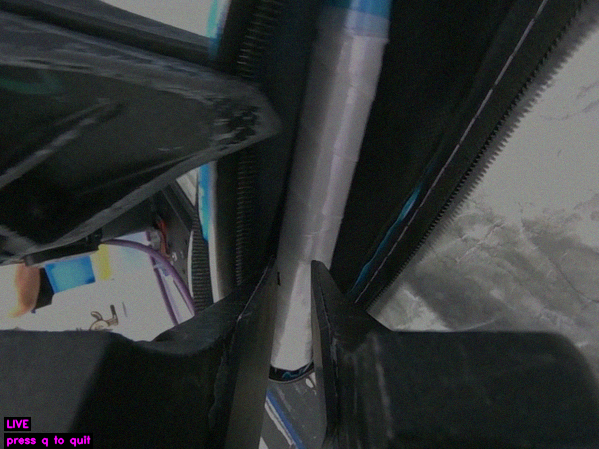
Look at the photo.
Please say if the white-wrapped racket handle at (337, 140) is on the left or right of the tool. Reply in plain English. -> The white-wrapped racket handle at (337, 140)? right.
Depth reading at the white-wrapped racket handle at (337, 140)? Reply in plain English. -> Around 4.9 inches.
